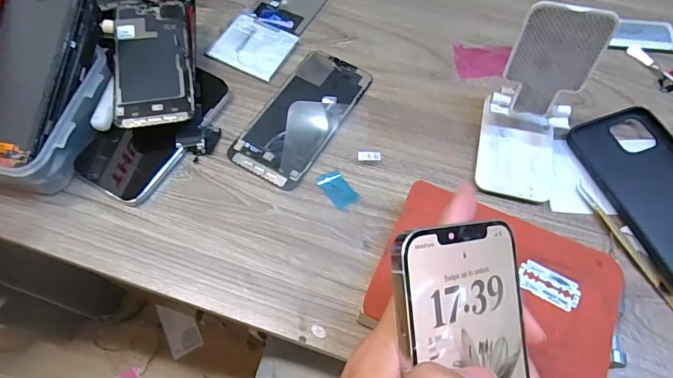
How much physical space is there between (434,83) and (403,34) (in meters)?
0.076

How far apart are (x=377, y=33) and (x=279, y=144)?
0.181m

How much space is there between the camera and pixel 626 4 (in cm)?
50.3

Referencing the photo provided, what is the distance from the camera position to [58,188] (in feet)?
1.204

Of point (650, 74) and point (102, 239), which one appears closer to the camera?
point (102, 239)

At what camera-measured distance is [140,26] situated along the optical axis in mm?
408

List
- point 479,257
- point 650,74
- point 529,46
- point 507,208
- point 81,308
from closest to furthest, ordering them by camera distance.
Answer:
1. point 479,257
2. point 529,46
3. point 507,208
4. point 650,74
5. point 81,308

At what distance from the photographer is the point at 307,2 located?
1.584ft

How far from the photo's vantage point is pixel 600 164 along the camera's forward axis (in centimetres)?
38.6

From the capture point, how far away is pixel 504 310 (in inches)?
8.12

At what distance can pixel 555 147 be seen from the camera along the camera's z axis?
0.393m

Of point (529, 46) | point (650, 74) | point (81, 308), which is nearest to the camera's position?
point (529, 46)

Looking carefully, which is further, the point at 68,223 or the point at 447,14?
the point at 447,14

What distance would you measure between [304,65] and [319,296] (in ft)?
0.786

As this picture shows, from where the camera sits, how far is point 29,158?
1.076 feet

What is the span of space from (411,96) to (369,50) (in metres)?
0.076

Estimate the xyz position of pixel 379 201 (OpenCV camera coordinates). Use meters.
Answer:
(0.037, 0.011, 0.370)

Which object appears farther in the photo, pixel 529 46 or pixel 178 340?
pixel 178 340

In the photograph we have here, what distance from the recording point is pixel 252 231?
0.360 meters

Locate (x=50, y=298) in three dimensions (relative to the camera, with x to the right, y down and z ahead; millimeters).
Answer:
(-595, 227, 883)

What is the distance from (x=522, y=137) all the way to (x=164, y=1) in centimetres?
37.1

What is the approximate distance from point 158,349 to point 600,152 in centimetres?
99.8

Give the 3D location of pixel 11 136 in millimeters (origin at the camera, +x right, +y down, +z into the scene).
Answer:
(-257, -41, 336)
